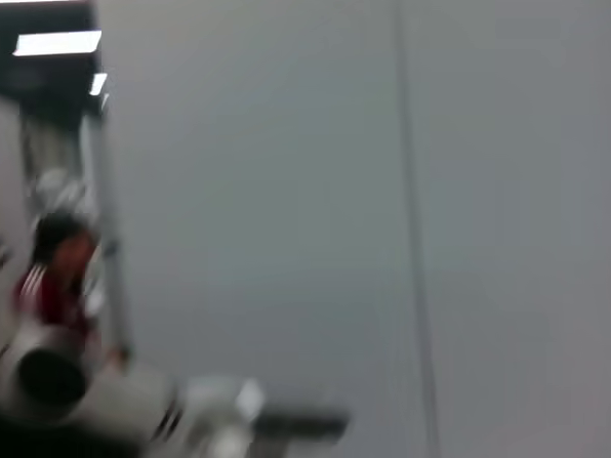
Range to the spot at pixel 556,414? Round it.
34 inches.
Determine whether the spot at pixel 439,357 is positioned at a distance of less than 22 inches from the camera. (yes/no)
No.
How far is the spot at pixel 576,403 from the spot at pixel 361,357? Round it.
12 inches.
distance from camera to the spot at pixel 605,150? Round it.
33 inches.
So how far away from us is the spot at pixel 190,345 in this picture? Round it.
33 inches.
